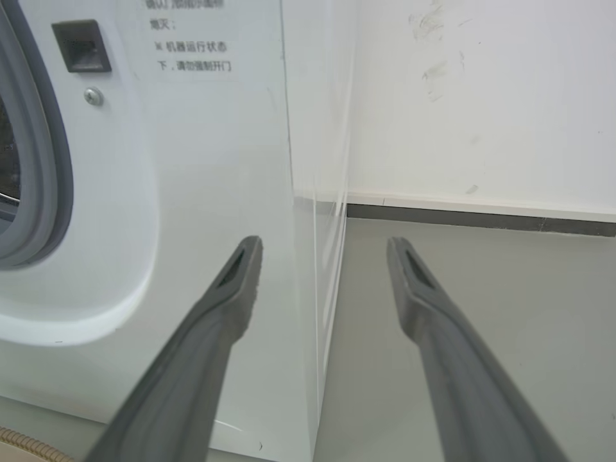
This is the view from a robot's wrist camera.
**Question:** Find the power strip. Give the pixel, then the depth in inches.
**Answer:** Not visible.

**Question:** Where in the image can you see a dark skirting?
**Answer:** column 487, row 222

